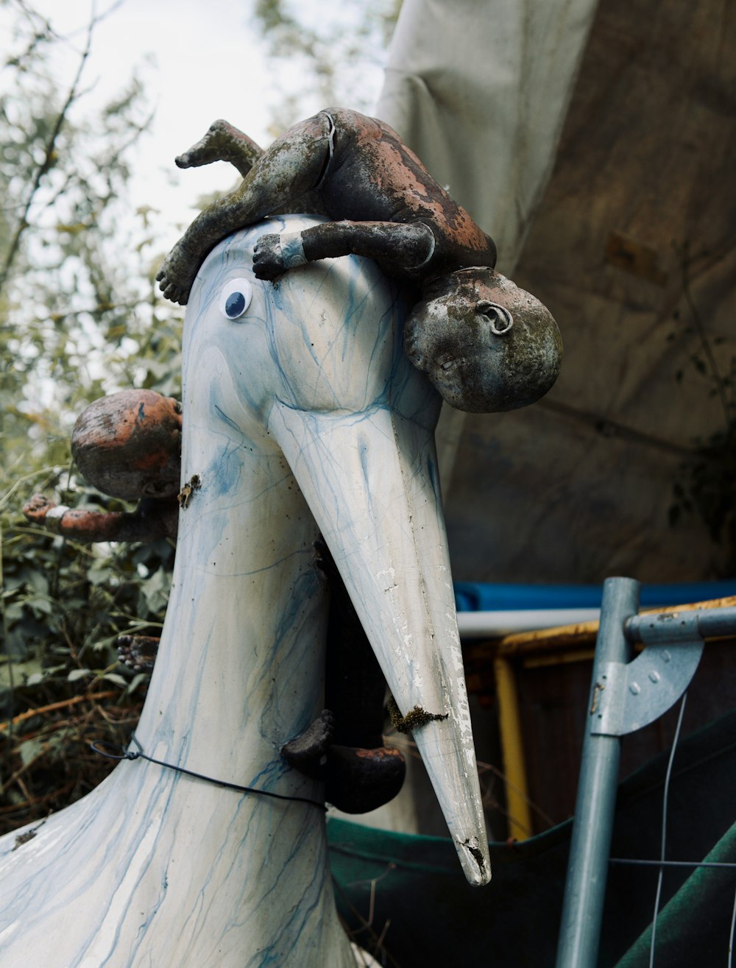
How much is the width of the ceramic doll figure near (x=392, y=232)?
[A] 1.6ft
[B] 0.7ft
[C] 3.3ft
[D] 6.9ft
Answer:
[B]
Work out which of the ceramic doll figure near (x=392, y=232) and the metal rod near (x=512, y=751) is closer to the camera.
[A] the metal rod
[B] the ceramic doll figure
Answer:
[B]
Let me check the distance from the metal rod near (x=512, y=751) to the black wire near (x=190, y=773).
[A] 2.6ft
[B] 0.5ft
[C] 0.9ft
[D] 1.6ft
Answer:
[A]
